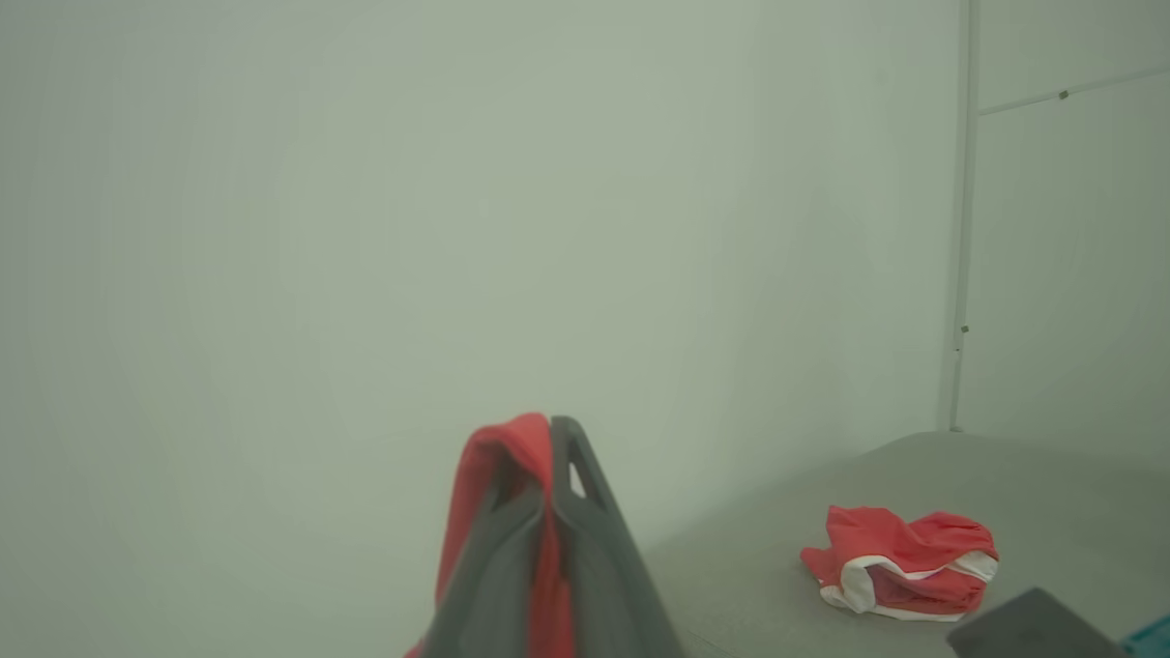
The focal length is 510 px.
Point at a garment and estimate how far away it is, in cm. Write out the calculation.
Location: (907, 571)
Endpoints: (895, 617), (902, 519)
Apparent span = √((902 - 895)² + (617 - 519)²) = 98 px
Actual span ≈ 10.2 cm
Depth = focal length × actual span / apparent span = 510 × 10.2 / 98 = 53.1 cm
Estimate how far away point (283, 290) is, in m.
0.539
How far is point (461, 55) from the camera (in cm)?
60.5
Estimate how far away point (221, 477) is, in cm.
53.1
